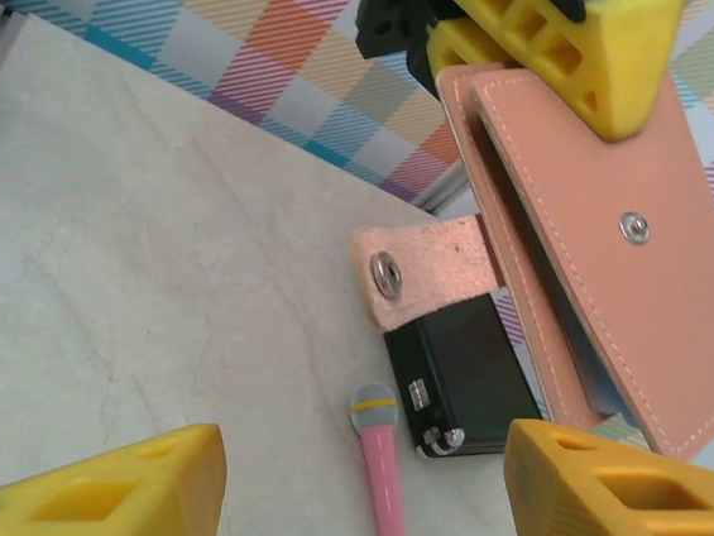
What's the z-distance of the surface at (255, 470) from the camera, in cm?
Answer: 43.0 cm
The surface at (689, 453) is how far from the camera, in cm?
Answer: 11.7 cm
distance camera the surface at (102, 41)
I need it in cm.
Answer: 65.6 cm
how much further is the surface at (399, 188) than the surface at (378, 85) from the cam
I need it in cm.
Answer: 19.4 cm
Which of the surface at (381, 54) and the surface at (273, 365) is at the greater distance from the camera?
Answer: the surface at (273, 365)
